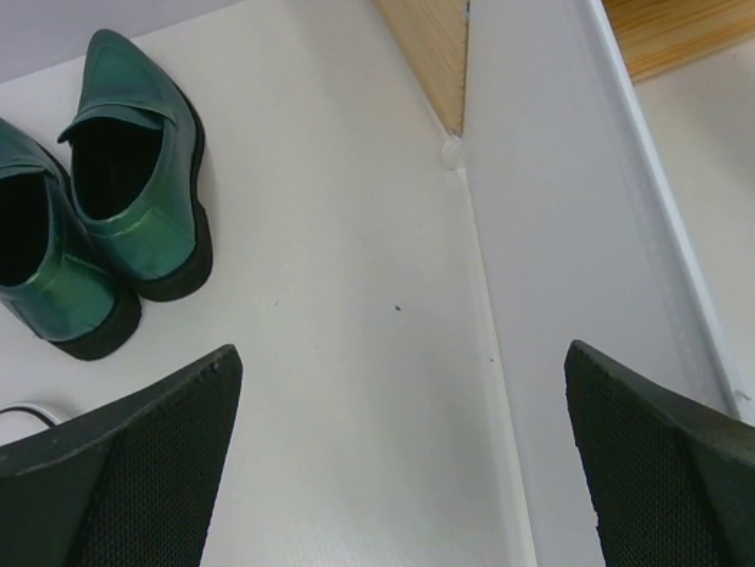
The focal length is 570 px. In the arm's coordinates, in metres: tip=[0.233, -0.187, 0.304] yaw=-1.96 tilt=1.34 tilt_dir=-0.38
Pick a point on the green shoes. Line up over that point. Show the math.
Green shoes: at (74, 187)
Going straight down, the gripper lands at: (424, 487)
Offset right in the image: about -0.262 m
Offset up in the image: about 0.207 m
Image right, in the arm's axes = (cos(yaw), sin(yaw)) = (cos(-1.96), sin(-1.96)) = (-0.379, -0.925)
Image up, in the arm's axes = (-sin(yaw), cos(yaw)) = (0.925, -0.379)
Move = offset right * image right + offset up * image up = -0.262 * (-0.379, -0.925) + 0.207 * (0.925, -0.379) = (0.291, 0.164) m
Goal = tip + move = (0.233, -0.187) + (0.291, 0.164) = (0.524, -0.023) m
Distance to move = sqrt(0.291^2 + 0.164^2) = 0.334 m
Lined up to begin with (within 0.02 m)? 0.334 >= 0.02, so no
